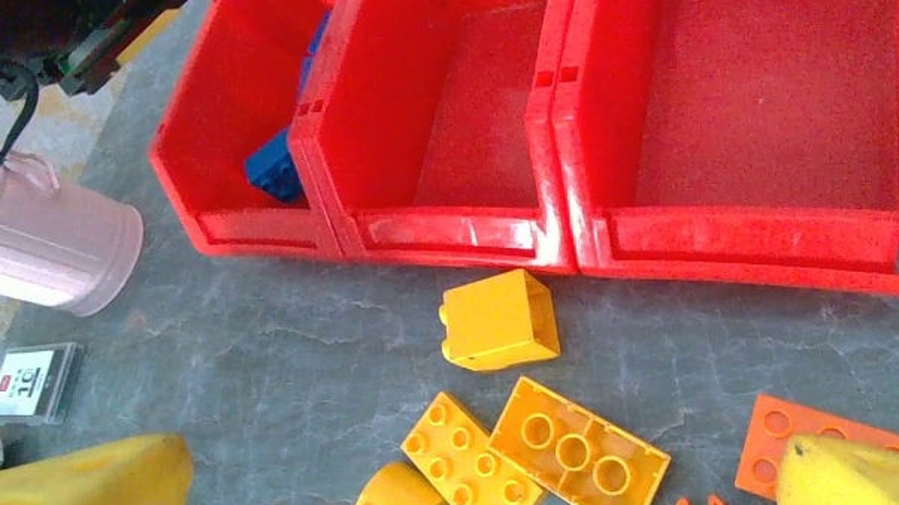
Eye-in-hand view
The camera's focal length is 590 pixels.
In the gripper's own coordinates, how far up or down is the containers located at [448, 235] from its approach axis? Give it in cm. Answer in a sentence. The up/down move of the end effector in its own frame that lines it up with the containers located at [448, 235] is 3.7 cm down.
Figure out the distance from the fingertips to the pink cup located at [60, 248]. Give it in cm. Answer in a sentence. The straight-line distance between the gripper tips and the pink cup located at [60, 248] is 41.1 cm.
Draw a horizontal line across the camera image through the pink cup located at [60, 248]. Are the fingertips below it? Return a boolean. True.
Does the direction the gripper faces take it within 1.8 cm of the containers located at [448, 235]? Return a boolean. false
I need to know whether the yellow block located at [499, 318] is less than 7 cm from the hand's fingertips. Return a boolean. false
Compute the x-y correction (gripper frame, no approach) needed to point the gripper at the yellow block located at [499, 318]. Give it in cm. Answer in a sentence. Aligning the claw with the yellow block located at [499, 318] in the tool frame takes 0.6 cm to the right and 6.0 cm down.
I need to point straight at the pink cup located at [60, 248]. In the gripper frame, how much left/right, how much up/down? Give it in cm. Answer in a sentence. To center the pink cup located at [60, 248] on the tool axis, the gripper moves 28.5 cm to the left and 10.1 cm down.
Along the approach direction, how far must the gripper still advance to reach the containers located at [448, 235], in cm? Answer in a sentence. The containers located at [448, 235] lie ahead of the gripper tips, along the gripper axis, by 16.5 cm.
